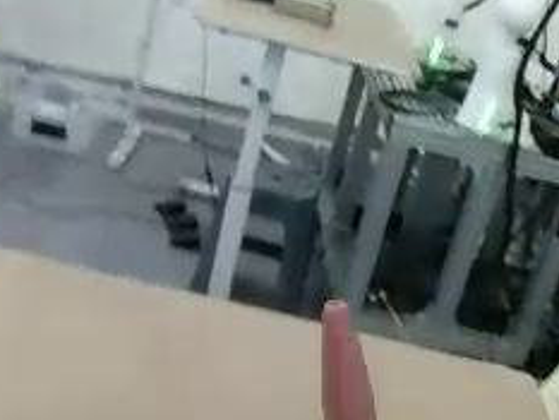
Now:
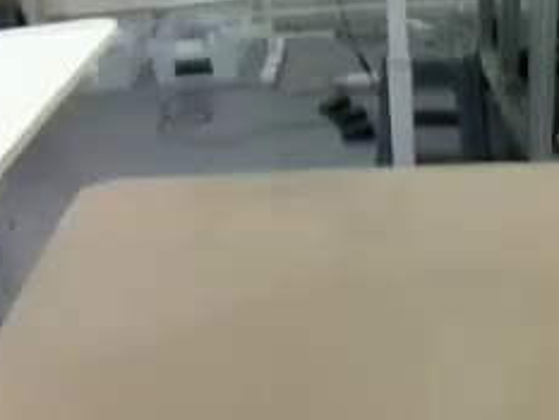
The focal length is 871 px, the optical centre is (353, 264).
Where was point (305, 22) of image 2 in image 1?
[166, 118]
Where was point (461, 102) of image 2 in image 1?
[289, 238]
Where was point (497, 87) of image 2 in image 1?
[327, 233]
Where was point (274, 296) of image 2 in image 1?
[80, 385]
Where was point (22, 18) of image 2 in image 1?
out of view
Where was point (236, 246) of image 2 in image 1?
[57, 330]
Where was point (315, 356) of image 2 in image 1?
out of view
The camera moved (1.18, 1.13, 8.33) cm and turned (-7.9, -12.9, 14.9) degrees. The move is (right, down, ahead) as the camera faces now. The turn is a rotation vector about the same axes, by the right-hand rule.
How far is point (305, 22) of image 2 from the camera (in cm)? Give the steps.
Match in image 1: (166, 118)
Lens distortion: too large to triangulate
Estimated depth ≈ 399.6 cm
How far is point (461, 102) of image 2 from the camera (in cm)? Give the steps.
Match in image 1: (289, 238)
Lens distortion: small
Corrected for the turn = (289, 238) rotated by (7.9, 12.9, -14.9) degrees = (464, 109)
Disparity in y = 109 - 102 = 7 px, too small to triangulate
Estimated depth ≈ 260.6 cm
